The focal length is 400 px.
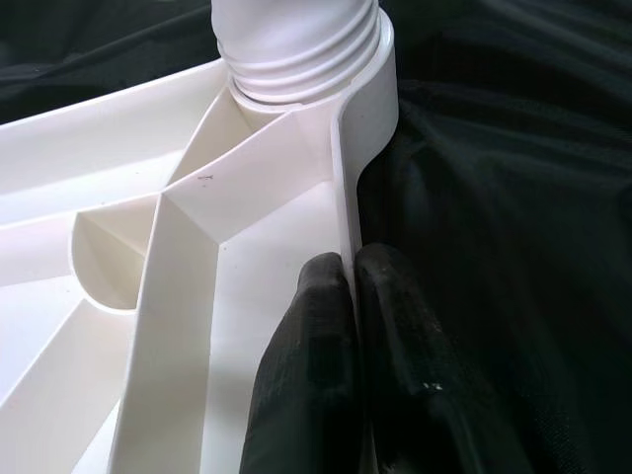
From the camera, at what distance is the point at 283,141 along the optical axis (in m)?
0.134

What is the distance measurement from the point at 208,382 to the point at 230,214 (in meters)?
0.058

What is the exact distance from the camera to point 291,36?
0.115 m

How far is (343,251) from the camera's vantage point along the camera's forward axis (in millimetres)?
97

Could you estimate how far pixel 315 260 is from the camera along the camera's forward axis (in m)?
0.090

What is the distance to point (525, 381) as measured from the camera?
0.092m

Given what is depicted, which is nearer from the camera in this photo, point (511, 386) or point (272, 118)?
point (511, 386)

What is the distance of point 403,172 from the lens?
131 mm

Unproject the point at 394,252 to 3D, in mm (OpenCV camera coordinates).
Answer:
(16, 4, 87)

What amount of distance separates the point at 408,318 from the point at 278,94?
0.308 ft

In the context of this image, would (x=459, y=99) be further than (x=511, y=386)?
Yes

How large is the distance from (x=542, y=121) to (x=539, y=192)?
0.099 feet

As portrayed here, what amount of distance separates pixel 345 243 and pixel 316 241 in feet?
0.150

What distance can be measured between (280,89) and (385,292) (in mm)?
85

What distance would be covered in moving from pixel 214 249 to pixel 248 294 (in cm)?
2.5

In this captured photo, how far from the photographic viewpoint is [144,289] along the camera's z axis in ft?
0.366

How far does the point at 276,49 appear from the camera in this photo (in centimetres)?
11.8

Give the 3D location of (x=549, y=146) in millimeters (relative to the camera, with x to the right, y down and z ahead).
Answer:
(73, -28, 129)

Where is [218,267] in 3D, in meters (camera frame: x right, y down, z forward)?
(-0.038, 0.012, 0.150)

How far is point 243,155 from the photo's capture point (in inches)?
5.24
